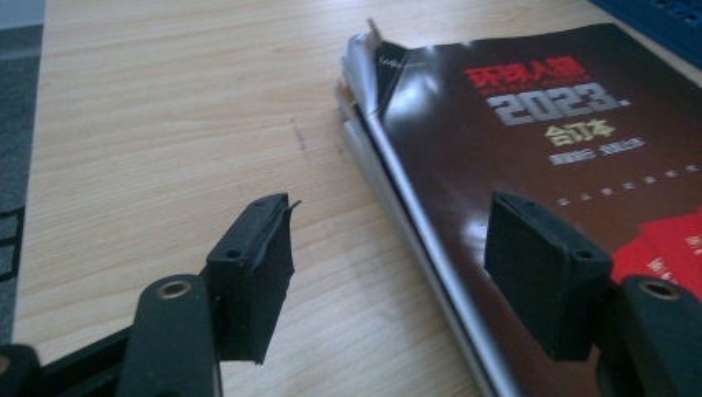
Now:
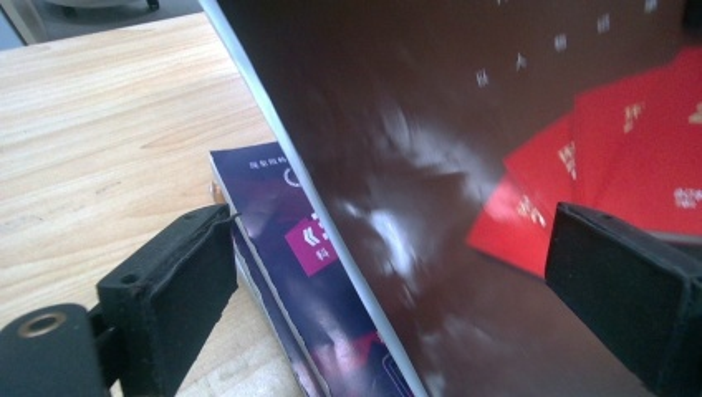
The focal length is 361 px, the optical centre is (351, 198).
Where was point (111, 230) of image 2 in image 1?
[249, 108]
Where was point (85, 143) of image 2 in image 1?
[228, 41]
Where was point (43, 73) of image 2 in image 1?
out of view
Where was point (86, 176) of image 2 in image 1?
[229, 66]
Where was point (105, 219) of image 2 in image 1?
[244, 99]
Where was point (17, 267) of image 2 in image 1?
[182, 122]
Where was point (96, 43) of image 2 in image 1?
out of view
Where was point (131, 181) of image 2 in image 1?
[264, 75]
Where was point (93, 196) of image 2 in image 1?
[235, 81]
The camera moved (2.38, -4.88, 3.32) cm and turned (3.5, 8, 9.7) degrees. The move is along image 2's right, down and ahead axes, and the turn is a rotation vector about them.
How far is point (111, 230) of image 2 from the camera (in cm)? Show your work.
Match in image 1: (249, 108)
Lens distortion: small
With the camera's turn undone = (249, 108) rotated by (-3.5, -8, -9.7) degrees = (181, 150)
Parallax in y = 150 - 230 = -80 px
Pixels from centre = 150 - 198 = -48 px
Depth = (focal length * move down - pixels from centre * move ahead) / parallax = (361 * (-4.88) - (-48) * 3.32) / (-80) = (-1761.68 - (-159.36)) / (-80) = -1602.32 / (-80) = 20.0 cm
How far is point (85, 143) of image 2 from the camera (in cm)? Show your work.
Match in image 1: (228, 41)
Lens distortion: small
With the camera's turn undone = (228, 41) rotated by (-3.5, -8, -9.7) degrees = (148, 85)
Parallax in x = 148 - 85 = 63 px
Pixels from centre = 148 - 351 = -203 px
Depth = (focal length * move right - pixels from centre * move ahead) / parallax = (361 * 2.38 - (-203) * 3.32) / 63 = (859.18 - (-673.96)) / 63 = 1533.14 / 63 = 24.3 cm
